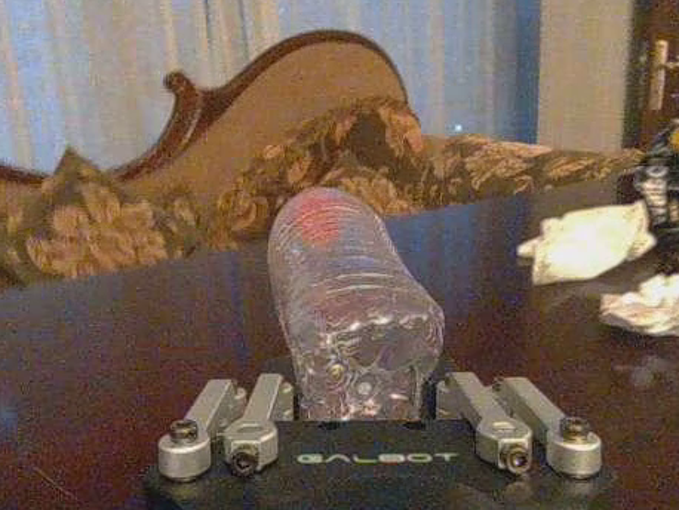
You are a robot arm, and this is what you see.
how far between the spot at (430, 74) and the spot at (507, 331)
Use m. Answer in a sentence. The spot at (507, 331) lies at a distance from the spot at (430, 74) of about 2.68 m.
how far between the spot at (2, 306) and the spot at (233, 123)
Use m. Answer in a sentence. The spot at (233, 123) lies at a distance from the spot at (2, 306) of about 1.41 m.
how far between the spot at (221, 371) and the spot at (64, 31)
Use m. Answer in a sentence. The spot at (64, 31) lies at a distance from the spot at (221, 371) of about 2.17 m.
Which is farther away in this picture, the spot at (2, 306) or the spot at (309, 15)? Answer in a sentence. Of the spot at (2, 306) and the spot at (309, 15), the one with the larger depth is the spot at (309, 15).
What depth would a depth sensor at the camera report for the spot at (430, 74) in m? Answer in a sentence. From where the picture was taken, the spot at (430, 74) is about 2.85 m away.
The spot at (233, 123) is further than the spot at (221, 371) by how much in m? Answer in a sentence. The spot at (233, 123) is more remote from the camera than the spot at (221, 371) by 1.45 m.
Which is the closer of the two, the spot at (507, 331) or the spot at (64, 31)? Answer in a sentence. Of the spot at (507, 331) and the spot at (64, 31), nearest the camera position is the spot at (507, 331).
